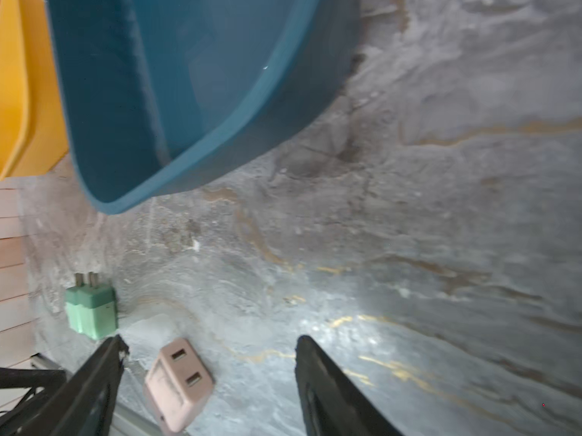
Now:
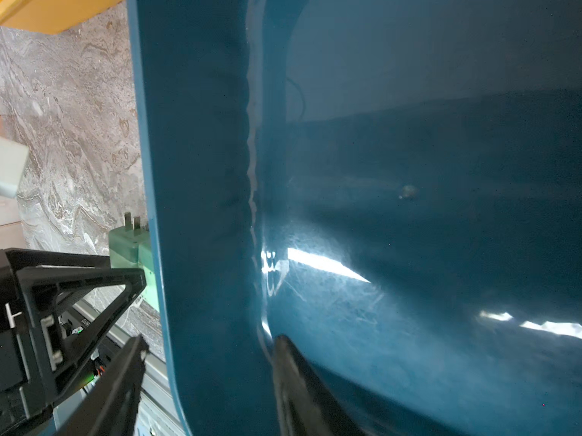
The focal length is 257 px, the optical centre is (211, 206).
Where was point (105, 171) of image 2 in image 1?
[71, 252]
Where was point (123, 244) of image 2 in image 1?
[69, 293]
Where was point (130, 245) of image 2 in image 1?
[72, 292]
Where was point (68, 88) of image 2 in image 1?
[53, 205]
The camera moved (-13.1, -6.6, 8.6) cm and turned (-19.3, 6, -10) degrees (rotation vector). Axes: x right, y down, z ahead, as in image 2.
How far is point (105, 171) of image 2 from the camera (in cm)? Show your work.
In image 1: (71, 252)
Lens distortion: small
Corrected for the turn = (71, 252) rotated by (19.3, -6, 10) degrees = (33, 135)
Disparity in x = 33 − 105 = -72 px
Pixels from centre = 33 − 211 = -178 px
Depth = (focal length × move right − pixels from centre × move ahead) ÷ disparity = (257 × (-13.1) − (-178) × 8.6) ÷ (-72) = (-3366.7 − (-1530.8)) ÷ (-72) = -1835.9 ÷ (-72) = 25.5 cm
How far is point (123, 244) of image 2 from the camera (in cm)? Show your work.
In image 1: (69, 293)
Lens distortion: small
Corrected for the turn = (69, 293) rotated by (19.3, -6, 10) degrees = (32, 178)
Disparity in x = 32 − 123 = -91 px
Pixels from centre = 32 − 211 = -179 px
Depth = (focal length × move right − pixels from centre × move ahead) ÷ disparity = (257 × (-13.1) − (-179) × 8.6) ÷ (-91) = (-3366.7 − (-1539.4)) ÷ (-91) = -1827.3 ÷ (-91) = 20.1 cm
